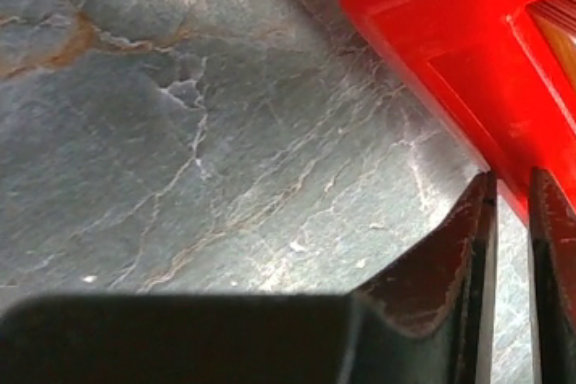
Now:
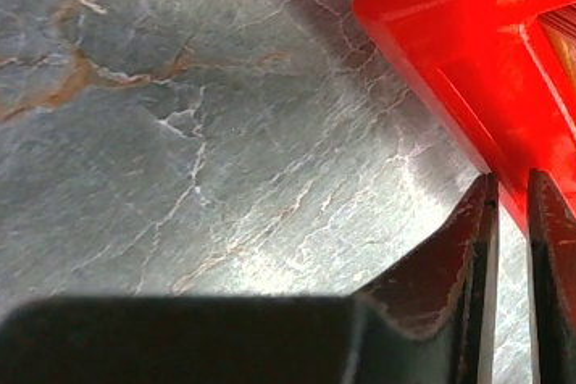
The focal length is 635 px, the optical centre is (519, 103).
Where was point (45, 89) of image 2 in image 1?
[48, 50]
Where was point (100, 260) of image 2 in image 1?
[99, 227]
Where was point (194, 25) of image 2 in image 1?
out of view
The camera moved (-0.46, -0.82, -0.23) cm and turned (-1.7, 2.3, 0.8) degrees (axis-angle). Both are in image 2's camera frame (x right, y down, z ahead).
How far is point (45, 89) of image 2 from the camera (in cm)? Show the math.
Same point in image 1: (48, 50)
Lens distortion: too large to triangulate
Depth ~ 10.1 cm
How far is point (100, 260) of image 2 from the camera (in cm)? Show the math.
Same point in image 1: (99, 227)
Lens distortion: too large to triangulate
Depth ~ 11.6 cm
